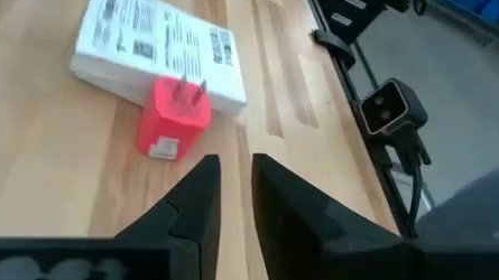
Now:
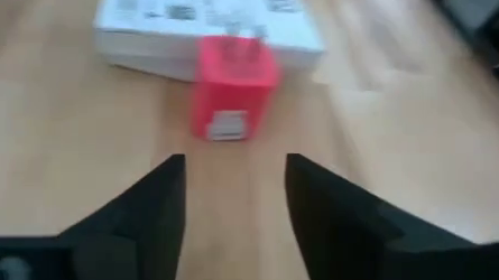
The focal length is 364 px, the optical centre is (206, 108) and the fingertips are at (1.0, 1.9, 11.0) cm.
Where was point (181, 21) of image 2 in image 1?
[143, 58]
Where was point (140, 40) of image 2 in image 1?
[107, 67]
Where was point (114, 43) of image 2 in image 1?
[85, 64]
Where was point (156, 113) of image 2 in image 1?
[108, 127]
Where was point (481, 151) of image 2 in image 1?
[343, 195]
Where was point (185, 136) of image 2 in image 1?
[130, 150]
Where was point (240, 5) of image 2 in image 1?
[191, 52]
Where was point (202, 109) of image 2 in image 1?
[150, 132]
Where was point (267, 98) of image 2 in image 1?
[199, 133]
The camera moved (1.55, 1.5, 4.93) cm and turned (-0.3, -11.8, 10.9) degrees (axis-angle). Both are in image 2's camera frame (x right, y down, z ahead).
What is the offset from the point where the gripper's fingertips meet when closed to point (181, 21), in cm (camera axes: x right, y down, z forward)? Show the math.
In image 1: (143, 58)
Lens distortion: small
Corrected for the turn = (143, 58) rotated by (0.3, 11.8, -10.9) degrees = (210, 62)
Shift in y = 62 - 21 = 41 px
Pixels from centre = 62 - 108 = -46 px
Depth = (focal length * move down - pixels from centre * move ahead) / shift = (364 * 1.5 - (-46) * 4.93) / 41 = (546 - (-226.78)) / 41 = 772.78 / 41 = 18.8 cm
Right of the camera = (x - centre x) * depth / focal length = (181 - 206) * 18.8 / 364 = -1.3 cm
Down from the camera = (y - centre y) * depth / focal length = (21 - 108) * 18.8 / 364 = -4.5 cm
From the fingertips = (right, down, depth) - fingertips = (-1.3, -4.5, 18.8) - (1.0, 1.9, 11.0) = (-2.3, -6.4, 7.8) cm
If I closed now, would that point be between the fingertips? no
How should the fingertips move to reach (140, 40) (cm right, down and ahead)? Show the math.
In image 1: (107, 67)
Lens distortion: small
Corrected for the turn = (107, 67) rotated by (0.3, 11.8, -10.9) degrees = (178, 78)
Shift in x = 178 - 140 = 38 px
Pixels from centre = 178 - 206 = -28 px
Depth = (focal length * move right - pixels from centre * move ahead) / shift = (364 * 1.55 - (-28) * 4.93) / 38 = (564.2 - (-138.04)) / 38 = 702.24 / 38 = 18.5 cm
Right of the camera = (x - centre x) * depth / focal length = (140 - 206) * 18.5 / 364 = -3.4 cm
Down from the camera = (y - centre y) * depth / focal length = (40 - 108) * 18.5 / 364 = -3.5 cm
From the fingertips = (right, down, depth) - fingertips = (-3.4, -3.5, 18.5) - (1.0, 1.9, 11.0) = (-4.4, -5.4, 7.5) cm
If I closed now, would that point be between the fingertips? no
